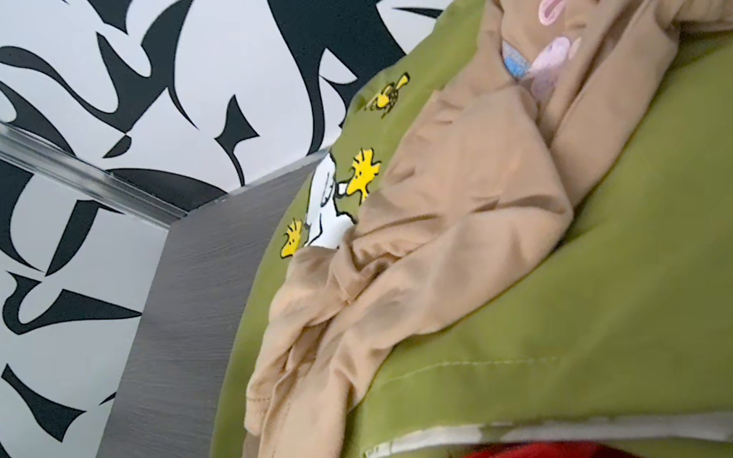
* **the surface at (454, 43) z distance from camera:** 28.5 centimetres
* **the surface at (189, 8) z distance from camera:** 41.5 centimetres
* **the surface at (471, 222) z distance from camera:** 16.3 centimetres
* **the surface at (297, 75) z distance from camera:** 45.2 centimetres
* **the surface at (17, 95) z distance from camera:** 59.9 centimetres
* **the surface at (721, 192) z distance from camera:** 12.2 centimetres
